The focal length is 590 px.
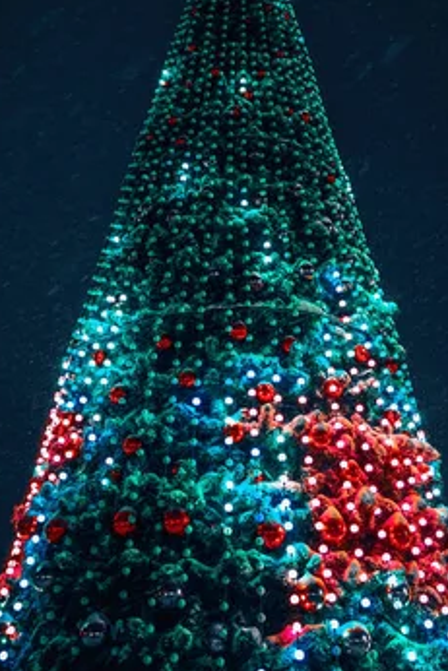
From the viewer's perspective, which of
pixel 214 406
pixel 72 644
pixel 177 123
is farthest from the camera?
pixel 177 123

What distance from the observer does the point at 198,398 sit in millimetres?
5371

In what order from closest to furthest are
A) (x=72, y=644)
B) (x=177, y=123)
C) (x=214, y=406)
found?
(x=72, y=644) < (x=214, y=406) < (x=177, y=123)

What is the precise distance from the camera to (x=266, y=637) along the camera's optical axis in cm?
448

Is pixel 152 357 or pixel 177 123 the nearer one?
pixel 152 357

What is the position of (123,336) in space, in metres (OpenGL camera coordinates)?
(-0.99, 0.01, -5.91)

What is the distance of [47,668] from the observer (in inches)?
178

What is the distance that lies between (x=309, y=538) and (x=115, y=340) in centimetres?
260

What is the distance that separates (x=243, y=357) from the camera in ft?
17.9

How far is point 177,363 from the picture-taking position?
5.58 m

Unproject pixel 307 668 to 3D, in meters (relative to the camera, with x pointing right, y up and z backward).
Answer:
(0.59, -2.31, -4.36)

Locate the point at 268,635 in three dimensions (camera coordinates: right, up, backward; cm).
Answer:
(33, -217, -452)

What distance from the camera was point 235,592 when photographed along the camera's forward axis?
15.1ft

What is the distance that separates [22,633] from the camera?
5001 mm

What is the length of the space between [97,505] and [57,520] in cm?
36

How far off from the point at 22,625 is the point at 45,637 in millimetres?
438

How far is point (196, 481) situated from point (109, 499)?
2.33 feet

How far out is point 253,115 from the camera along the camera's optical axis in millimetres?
6724

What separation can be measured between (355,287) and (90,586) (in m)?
3.58

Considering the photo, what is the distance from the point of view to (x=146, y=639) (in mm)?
4429

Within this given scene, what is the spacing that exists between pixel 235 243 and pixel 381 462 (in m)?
2.51

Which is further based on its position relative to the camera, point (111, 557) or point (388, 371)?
point (388, 371)

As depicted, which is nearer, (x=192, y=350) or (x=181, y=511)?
(x=181, y=511)
